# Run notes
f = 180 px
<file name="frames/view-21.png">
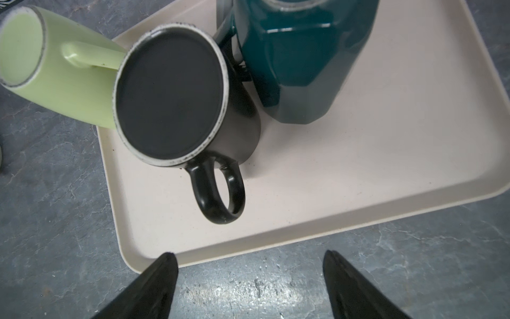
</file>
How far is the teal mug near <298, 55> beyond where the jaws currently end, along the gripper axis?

3.5 centimeters

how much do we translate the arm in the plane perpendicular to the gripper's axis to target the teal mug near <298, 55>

right by 2.2 centimeters, up by 9.1 centimeters

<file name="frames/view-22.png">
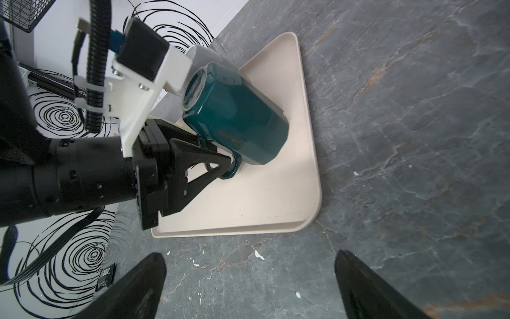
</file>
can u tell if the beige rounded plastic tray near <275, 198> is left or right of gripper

right

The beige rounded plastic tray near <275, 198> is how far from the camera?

21.0 centimeters

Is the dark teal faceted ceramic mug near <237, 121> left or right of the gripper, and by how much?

left by 1.4 centimeters

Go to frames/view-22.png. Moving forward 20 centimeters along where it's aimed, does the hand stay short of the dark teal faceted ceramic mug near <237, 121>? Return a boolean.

false

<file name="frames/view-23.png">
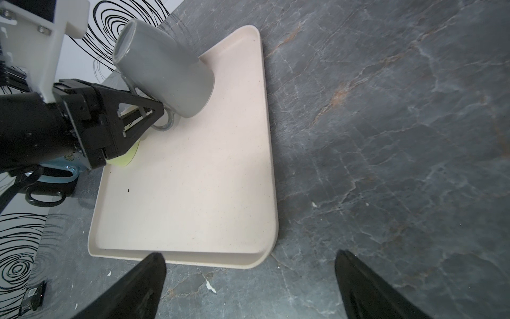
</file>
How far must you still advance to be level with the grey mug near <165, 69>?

17.4 centimeters

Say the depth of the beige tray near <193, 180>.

23.5 centimeters

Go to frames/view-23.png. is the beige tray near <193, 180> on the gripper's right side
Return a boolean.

false

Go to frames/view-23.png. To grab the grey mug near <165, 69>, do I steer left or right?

left

